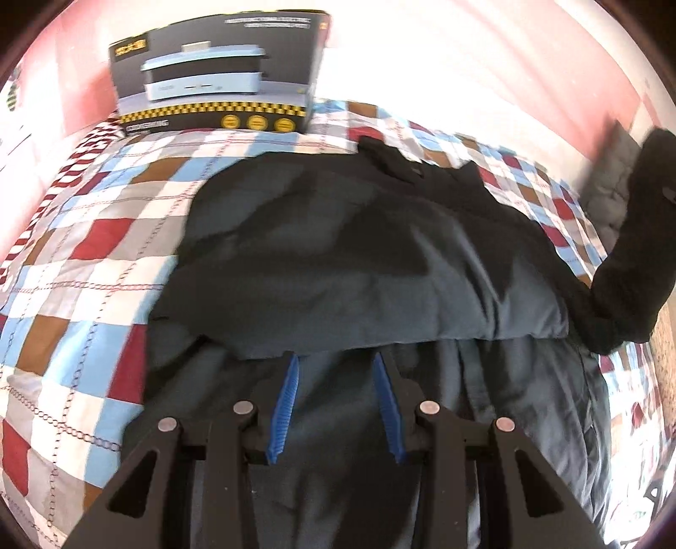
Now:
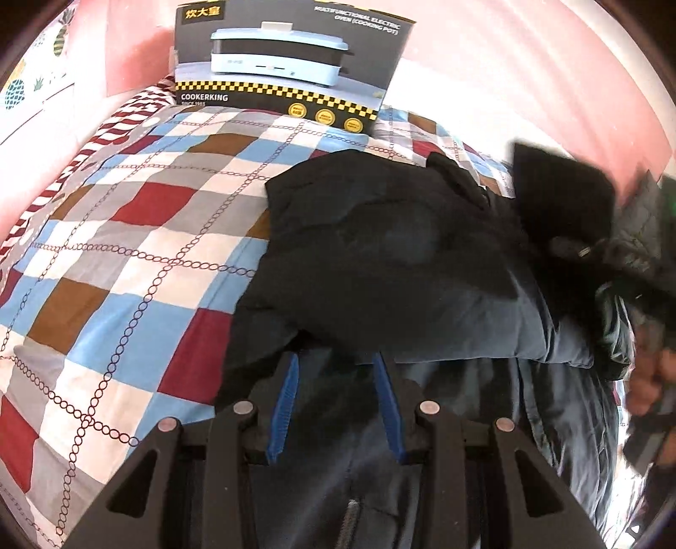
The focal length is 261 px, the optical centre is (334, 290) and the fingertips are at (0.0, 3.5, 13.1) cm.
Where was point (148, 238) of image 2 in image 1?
[96, 270]
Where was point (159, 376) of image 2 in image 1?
[107, 385]
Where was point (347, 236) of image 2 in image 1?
[239, 240]
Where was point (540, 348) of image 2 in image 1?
[476, 324]
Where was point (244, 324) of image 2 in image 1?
[152, 333]
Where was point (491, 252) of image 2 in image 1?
[404, 228]
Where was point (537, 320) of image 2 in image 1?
[468, 294]
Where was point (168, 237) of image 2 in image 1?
[111, 266]
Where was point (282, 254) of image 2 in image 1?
[184, 266]
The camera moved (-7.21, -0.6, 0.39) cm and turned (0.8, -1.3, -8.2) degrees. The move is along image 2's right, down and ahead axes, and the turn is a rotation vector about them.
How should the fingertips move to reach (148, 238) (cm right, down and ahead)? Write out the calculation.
In image 1: (96, 270)
Lens distortion: too large to triangulate
Depth by eye ≈ 19.4 cm
Right of the camera ≈ -17.3 cm
Down from the camera ≈ -4.8 cm
From the fingertips = (right, down, depth) − fingertips = (-17.3, -4.8, 19.4) − (0.0, 3.5, 13.1) = (-17.3, -8.3, 6.3) cm
Between the fingers? no
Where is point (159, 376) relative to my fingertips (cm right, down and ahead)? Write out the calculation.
In image 1: (107, 385)
Lens distortion: too large to triangulate
Depth by eye ≈ 13.9 cm
Right of the camera ≈ -11.8 cm
Down from the camera ≈ 5.8 cm
From the fingertips = (right, down, depth) − fingertips = (-11.8, 5.8, 13.9) − (0.0, 3.5, 13.1) = (-11.8, 2.3, 0.8) cm
Between the fingers? no
